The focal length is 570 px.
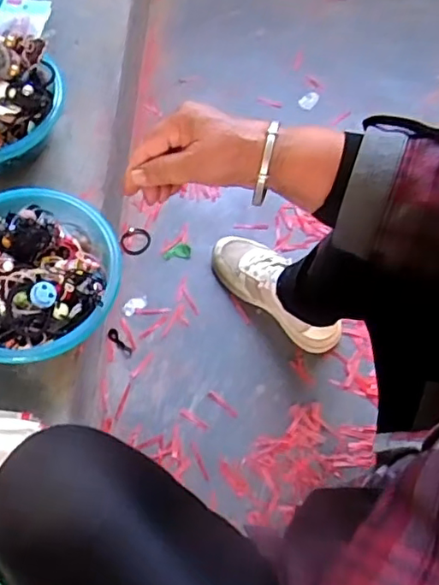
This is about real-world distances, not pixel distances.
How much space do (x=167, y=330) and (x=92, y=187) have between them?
256mm

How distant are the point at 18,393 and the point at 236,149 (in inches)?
16.39

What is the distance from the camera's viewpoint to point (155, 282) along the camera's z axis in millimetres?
949

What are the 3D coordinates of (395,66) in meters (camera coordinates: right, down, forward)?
(0.338, -0.445, 1.208)

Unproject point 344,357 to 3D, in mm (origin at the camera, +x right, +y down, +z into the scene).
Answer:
(188, 106, 923)

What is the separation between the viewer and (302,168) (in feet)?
1.413

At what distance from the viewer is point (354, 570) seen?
0.281 meters

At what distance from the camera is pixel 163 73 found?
1176 millimetres

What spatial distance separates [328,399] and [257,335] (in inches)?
5.78

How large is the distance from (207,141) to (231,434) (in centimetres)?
52.9

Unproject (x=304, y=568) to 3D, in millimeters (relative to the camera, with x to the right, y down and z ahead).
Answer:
(55, 192, 392)

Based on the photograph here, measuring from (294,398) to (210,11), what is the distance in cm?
85.6

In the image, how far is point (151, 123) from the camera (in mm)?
1130

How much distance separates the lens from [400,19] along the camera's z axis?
4.176 ft

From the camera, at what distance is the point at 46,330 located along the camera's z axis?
0.626 meters

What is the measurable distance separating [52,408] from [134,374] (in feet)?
0.725

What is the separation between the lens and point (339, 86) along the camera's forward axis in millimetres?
1177

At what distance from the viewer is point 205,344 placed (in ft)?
2.977
